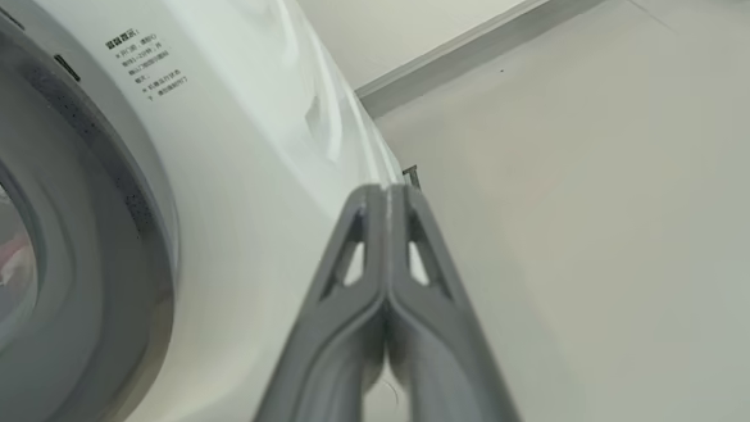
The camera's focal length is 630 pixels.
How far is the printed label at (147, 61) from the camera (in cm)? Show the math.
Physical size ≈ 4.2 cm
Endpoints: (124, 31), (170, 91)
Size in pixels = √((170 - 124)² + (91 - 31)²) = 76 px
Distance = focal length · physical size / size in pixels = 630 · 4.2 / 76 = 34.8 cm
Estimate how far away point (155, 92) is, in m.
0.378
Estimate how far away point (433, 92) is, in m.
1.061
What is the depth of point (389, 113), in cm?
108.1
